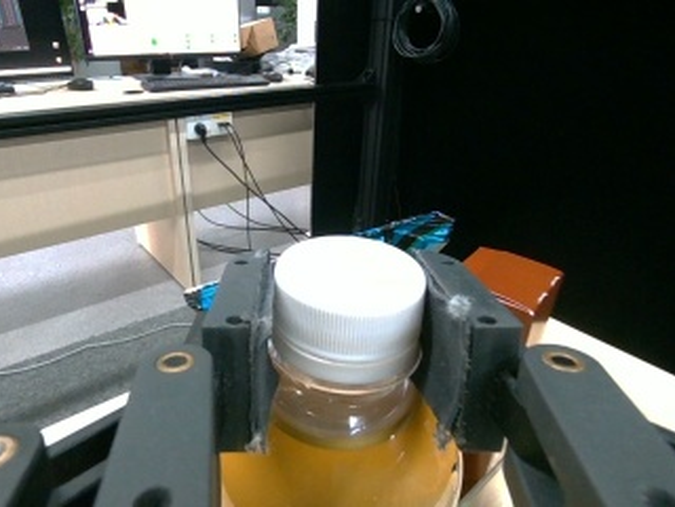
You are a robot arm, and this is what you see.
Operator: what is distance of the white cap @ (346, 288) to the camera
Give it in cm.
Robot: 7.9 cm.
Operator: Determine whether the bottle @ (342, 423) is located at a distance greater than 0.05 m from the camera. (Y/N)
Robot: Y.
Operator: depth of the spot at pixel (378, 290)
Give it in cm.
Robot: 8.0 cm.
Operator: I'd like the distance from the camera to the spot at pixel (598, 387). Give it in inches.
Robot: 2.6 in.
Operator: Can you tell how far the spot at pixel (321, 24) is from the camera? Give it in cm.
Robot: 123.8 cm.
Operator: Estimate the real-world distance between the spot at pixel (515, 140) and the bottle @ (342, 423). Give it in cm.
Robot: 122.9 cm.
